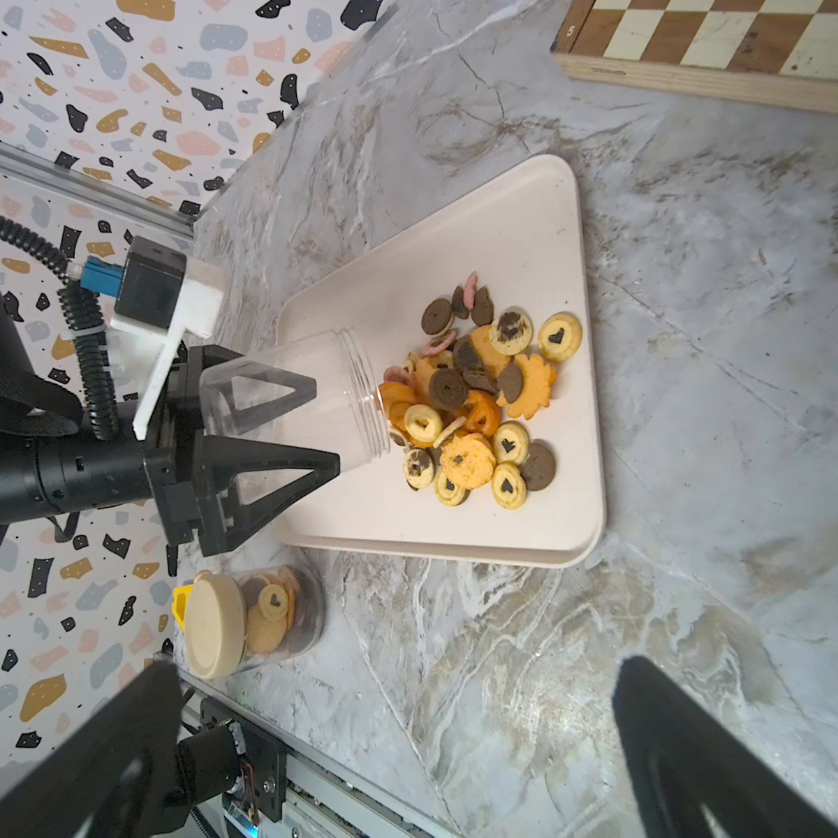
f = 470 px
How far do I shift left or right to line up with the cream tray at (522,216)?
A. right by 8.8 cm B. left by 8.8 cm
A.
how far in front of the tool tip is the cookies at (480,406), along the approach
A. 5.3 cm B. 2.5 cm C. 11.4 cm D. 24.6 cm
D.
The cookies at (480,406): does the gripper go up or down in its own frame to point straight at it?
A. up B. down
B.
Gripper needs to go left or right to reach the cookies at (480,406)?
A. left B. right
B.
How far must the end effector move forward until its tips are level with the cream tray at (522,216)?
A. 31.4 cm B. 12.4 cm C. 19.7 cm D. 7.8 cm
A.
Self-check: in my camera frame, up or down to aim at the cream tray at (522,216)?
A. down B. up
B.
